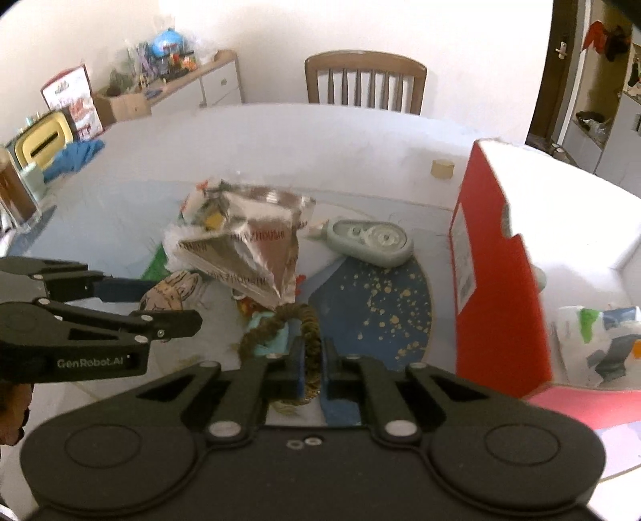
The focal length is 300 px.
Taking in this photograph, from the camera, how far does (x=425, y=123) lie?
464 millimetres

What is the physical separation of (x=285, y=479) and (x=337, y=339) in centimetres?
18.2

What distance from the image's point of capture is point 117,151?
1.627ft

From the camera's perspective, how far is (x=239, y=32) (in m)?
0.89

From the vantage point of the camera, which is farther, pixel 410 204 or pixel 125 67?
pixel 125 67

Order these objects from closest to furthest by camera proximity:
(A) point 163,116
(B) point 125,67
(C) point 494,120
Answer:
(A) point 163,116, (B) point 125,67, (C) point 494,120

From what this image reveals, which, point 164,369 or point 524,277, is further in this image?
point 164,369

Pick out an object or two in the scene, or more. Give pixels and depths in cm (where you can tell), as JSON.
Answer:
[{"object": "red open box", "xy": [497, 289], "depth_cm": 15.3}, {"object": "brown fuzzy hair tie", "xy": [308, 332]}, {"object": "grey tape dispenser", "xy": [370, 240], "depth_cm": 26.7}, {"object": "silver snack bag", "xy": [248, 249], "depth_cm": 21.0}]

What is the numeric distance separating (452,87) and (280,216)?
1.14 meters

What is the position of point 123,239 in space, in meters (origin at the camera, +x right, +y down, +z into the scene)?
(-0.236, -0.044, 0.312)

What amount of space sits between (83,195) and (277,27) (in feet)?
3.25

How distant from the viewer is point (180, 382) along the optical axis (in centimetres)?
7.7

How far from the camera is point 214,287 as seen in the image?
0.849 feet

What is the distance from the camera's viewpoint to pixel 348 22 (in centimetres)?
81.2

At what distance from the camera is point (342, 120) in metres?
0.47

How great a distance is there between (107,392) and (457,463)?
0.26 m

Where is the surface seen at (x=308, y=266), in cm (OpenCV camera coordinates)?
(-0.6, -0.7, 26.9)

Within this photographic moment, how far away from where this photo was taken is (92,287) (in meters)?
0.17
